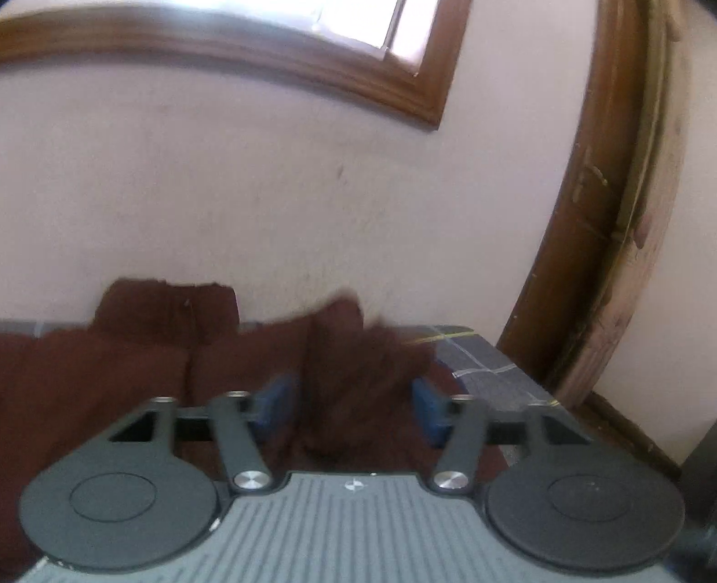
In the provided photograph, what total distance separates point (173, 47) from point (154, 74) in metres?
0.040

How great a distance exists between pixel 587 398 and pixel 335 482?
5.333ft

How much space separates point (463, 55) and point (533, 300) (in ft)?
2.236

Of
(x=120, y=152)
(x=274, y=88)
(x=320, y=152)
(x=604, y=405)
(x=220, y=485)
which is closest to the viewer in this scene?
(x=220, y=485)

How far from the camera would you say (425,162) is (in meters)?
0.522

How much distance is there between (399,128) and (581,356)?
116.3 centimetres

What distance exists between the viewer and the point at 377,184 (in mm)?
500

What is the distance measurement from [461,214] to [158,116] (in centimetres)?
52.4

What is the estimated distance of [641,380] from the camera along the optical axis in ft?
3.817

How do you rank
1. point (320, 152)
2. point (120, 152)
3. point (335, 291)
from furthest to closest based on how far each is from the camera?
point (335, 291)
point (320, 152)
point (120, 152)

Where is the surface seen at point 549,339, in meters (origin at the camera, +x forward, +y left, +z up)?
(1.063, -0.676, -0.162)

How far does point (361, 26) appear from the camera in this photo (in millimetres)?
414

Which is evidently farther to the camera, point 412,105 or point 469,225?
point 469,225

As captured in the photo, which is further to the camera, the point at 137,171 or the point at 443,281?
the point at 443,281

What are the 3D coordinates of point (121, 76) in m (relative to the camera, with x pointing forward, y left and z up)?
(0.258, 0.267, 0.251)

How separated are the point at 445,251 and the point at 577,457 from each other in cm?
59.2

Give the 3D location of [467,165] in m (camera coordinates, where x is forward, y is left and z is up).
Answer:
(0.565, -0.196, 0.228)

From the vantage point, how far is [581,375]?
1.122 meters

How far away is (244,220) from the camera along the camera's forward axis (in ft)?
1.406

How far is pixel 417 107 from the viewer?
1.491 feet

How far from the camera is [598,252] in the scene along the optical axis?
0.972m

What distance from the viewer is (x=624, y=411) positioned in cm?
125.4

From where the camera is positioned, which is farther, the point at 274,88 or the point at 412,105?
the point at 412,105
